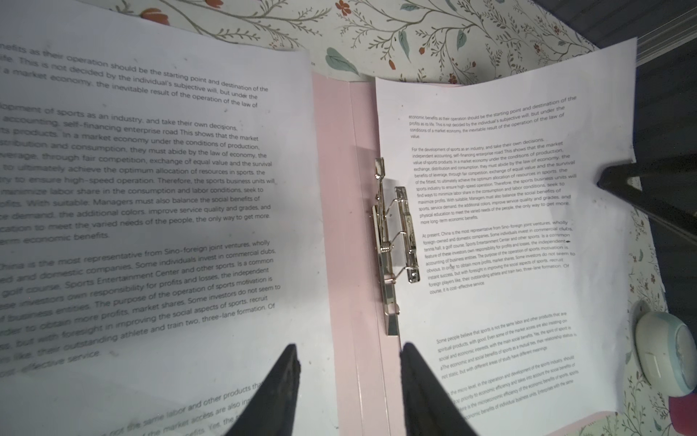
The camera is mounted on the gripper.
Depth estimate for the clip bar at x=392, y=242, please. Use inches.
7.7 inches

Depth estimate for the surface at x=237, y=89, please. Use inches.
6.6 inches

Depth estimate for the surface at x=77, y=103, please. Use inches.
5.2 inches

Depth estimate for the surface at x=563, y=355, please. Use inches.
9.2 inches

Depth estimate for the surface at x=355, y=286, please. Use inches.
7.3 inches

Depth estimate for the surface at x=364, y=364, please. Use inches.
7.0 inches

